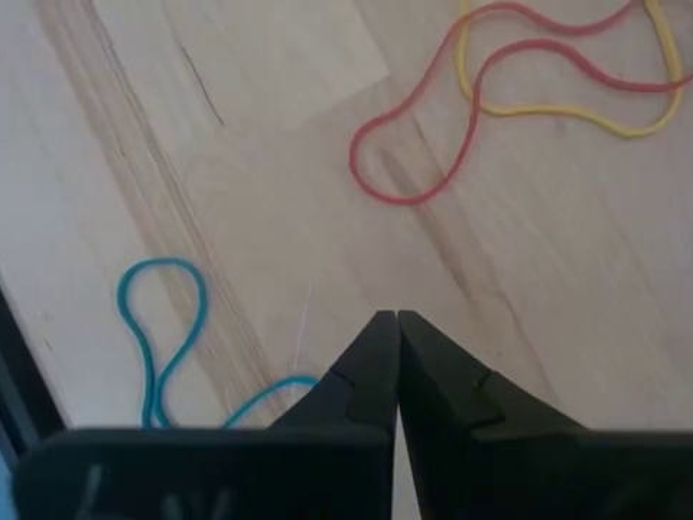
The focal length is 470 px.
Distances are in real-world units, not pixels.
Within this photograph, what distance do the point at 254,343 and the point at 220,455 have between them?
15.4 centimetres

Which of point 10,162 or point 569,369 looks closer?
point 569,369

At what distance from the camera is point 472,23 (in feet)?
0.560

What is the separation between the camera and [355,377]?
7.0cm

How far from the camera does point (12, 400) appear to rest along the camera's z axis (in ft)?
0.646

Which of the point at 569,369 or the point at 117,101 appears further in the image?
the point at 117,101

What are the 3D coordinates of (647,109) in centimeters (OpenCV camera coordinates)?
(10.7, -5.4, 16.3)

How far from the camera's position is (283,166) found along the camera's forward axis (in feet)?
0.596

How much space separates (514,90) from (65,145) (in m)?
0.180

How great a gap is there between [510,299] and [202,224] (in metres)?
0.121

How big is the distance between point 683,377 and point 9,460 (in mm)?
268

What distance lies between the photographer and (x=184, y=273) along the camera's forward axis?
18.9cm

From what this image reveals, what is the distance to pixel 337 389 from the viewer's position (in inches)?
2.61

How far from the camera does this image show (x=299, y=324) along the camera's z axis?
0.183 metres

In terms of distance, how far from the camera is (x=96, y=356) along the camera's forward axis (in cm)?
19.5

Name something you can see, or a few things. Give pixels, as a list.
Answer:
- teal band [160,332]

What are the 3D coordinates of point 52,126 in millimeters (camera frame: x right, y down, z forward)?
(-122, -55, 194)
